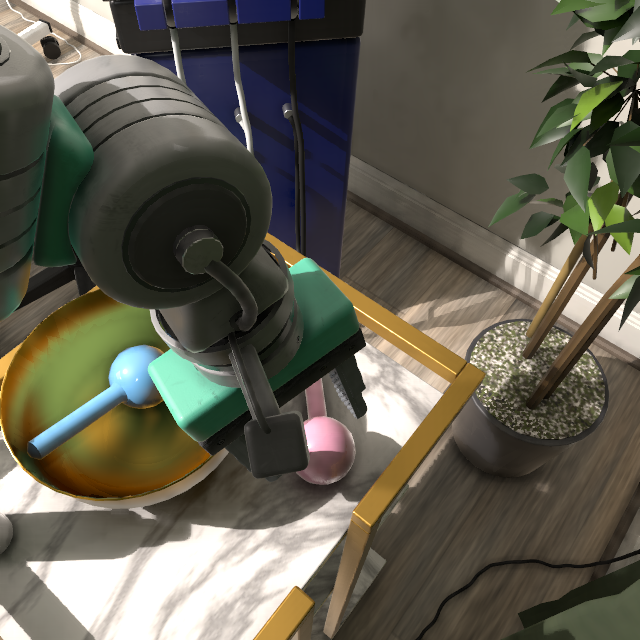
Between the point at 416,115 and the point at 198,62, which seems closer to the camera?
the point at 198,62

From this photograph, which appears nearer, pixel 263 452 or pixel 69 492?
pixel 263 452

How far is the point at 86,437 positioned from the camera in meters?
0.504

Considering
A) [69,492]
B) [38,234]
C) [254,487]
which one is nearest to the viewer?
[38,234]

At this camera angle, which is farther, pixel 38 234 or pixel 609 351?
pixel 609 351

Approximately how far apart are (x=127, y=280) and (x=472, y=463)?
110.4 cm

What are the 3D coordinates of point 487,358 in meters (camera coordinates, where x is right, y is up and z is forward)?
(0.299, -0.069, 1.072)

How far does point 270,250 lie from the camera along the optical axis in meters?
0.305

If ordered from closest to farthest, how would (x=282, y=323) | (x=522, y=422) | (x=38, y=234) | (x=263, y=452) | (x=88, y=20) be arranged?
(x=38, y=234) < (x=263, y=452) < (x=282, y=323) < (x=522, y=422) < (x=88, y=20)

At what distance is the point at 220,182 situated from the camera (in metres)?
0.198

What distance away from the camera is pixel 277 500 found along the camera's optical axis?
48.8 cm

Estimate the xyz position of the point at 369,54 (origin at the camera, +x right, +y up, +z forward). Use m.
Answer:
(0.107, 0.571, 1.293)

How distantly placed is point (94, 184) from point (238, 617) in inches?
14.30

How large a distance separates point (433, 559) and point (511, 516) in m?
0.178

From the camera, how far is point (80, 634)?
16.91 inches

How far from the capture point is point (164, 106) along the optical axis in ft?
0.651

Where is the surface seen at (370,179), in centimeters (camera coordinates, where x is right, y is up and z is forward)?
(12.9, 35.8, 153.0)

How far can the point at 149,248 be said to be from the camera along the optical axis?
19.8 centimetres

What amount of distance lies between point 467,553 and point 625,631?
0.626 meters

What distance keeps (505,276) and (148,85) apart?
133.6cm

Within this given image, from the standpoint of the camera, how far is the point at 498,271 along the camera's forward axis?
144.8 centimetres

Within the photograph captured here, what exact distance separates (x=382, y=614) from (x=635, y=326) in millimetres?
795

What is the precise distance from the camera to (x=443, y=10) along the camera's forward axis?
111.6 centimetres
